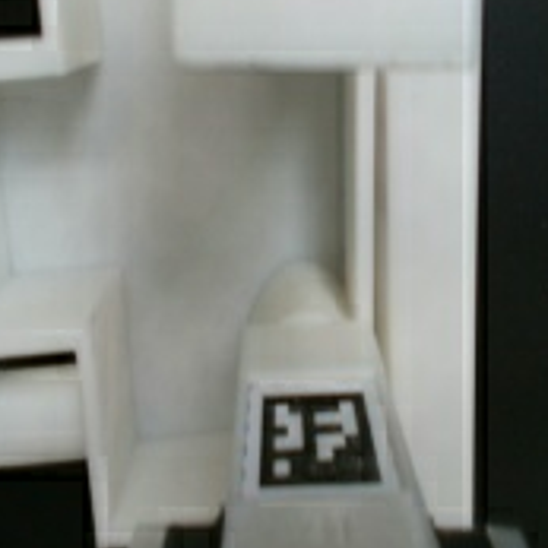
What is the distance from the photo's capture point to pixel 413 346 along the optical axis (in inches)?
4.72

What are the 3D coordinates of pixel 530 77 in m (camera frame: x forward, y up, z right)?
(0.138, 0.031, 0.071)

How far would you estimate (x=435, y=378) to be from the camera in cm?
12.1

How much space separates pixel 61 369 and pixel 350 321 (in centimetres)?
7.8

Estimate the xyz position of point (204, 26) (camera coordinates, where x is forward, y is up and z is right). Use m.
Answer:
(0.052, 0.014, -0.007)

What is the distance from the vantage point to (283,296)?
117mm

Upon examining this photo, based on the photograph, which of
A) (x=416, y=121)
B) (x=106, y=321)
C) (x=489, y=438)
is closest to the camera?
(x=416, y=121)

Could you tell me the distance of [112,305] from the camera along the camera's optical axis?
136mm

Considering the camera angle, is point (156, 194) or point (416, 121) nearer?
point (416, 121)

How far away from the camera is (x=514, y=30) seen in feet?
0.446

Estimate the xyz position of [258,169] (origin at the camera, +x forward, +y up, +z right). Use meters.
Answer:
(0.140, 0.016, -0.004)

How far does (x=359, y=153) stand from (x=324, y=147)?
26mm

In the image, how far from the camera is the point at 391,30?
5.3 centimetres

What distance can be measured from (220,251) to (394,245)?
0.169 feet

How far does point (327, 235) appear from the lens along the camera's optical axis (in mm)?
143

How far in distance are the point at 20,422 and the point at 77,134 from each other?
0.150 ft

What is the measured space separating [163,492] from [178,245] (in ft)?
0.127

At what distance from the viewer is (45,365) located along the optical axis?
0.146 metres

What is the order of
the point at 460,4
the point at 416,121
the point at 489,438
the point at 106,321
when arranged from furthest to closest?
1. the point at 489,438
2. the point at 106,321
3. the point at 416,121
4. the point at 460,4

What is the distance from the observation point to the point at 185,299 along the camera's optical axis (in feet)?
0.478

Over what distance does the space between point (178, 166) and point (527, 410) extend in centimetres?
11.4

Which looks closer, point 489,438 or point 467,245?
point 467,245

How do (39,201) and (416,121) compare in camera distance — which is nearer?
(416,121)
